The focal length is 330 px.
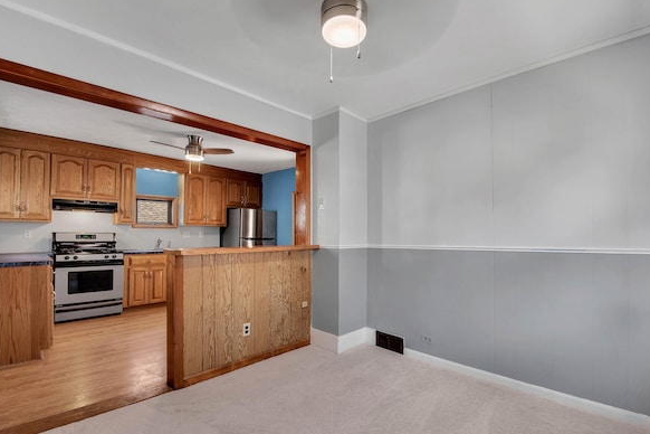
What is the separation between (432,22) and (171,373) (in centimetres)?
305

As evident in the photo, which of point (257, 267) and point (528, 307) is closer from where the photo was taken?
point (528, 307)

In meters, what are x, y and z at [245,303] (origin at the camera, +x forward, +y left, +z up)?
(3.01, 0.72, -0.79)

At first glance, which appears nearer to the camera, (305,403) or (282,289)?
(305,403)

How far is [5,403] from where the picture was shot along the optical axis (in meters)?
2.32

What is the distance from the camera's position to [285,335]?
331 cm

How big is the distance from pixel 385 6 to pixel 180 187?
502cm

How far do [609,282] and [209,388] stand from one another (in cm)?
290

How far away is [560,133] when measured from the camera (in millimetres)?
2335

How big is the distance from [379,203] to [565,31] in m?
2.01

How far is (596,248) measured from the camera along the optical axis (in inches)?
85.1

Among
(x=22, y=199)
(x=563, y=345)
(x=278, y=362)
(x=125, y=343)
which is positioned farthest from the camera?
(x=22, y=199)

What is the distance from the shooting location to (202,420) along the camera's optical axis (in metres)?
2.09

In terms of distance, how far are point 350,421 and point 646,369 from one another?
1.85m

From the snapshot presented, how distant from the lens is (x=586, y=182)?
222 centimetres

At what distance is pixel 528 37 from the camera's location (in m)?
2.13

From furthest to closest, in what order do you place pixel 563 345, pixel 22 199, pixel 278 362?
pixel 22 199 → pixel 278 362 → pixel 563 345

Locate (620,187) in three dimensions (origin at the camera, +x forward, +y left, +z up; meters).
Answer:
(2.10, -1.93, 0.19)

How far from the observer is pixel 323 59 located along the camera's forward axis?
245 centimetres

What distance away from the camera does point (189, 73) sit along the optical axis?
2655mm

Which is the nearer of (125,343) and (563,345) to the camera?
(563,345)

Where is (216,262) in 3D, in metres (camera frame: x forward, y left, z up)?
(2.81, 0.92, -0.38)

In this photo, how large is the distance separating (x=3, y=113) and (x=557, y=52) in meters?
5.28
